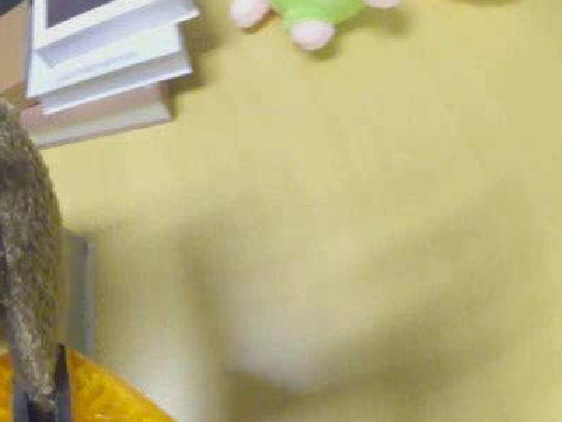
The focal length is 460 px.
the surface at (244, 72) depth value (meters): 0.458
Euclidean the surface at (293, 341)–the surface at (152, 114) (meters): 0.273
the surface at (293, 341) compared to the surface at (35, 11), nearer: surface at (293, 341)
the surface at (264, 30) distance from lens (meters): 0.483
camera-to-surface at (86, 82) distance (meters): 0.389
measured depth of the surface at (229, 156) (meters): 0.416
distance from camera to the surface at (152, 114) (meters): 0.427
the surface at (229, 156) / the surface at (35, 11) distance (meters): 0.278
